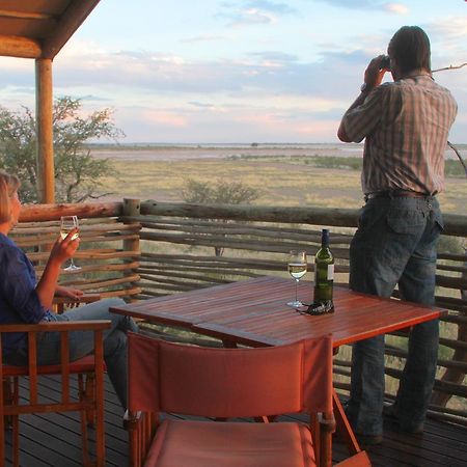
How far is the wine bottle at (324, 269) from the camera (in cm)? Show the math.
Endpoints: (328, 229), (325, 309)
Actual size ~ 29.5 cm
Apparent size = sqrt((328 - 325)**2 + (309 - 229)**2) = 80 px
Focal length ~ 730 px
Distance = focal length * actual size / apparent size = 730 * 29.5 / 80 = 269.2 cm
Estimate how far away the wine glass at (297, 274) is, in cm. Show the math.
Endpoints: (297, 251), (297, 308)
Actual size ~ 21.2 cm
Apparent size = 308 - 251 = 57 px
Distance = focal length * actual size / apparent size = 730 * 21.2 / 57 = 271.5 cm
